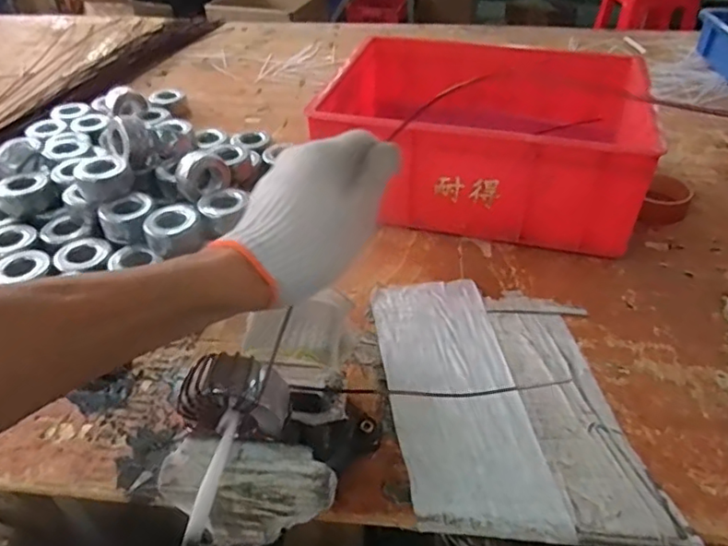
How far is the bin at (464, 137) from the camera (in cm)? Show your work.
Edge pixels: (307, 122), (664, 151)
Physical span ≈ 49.4 cm
Apparent span = sqrt((664 - 307)^2 + (151 - 122)^2) = 358 px
Focal length ≈ 580 px
Depth = focal length * physical span / apparent span = 580 * 49.4 / 358 = 80.0 cm
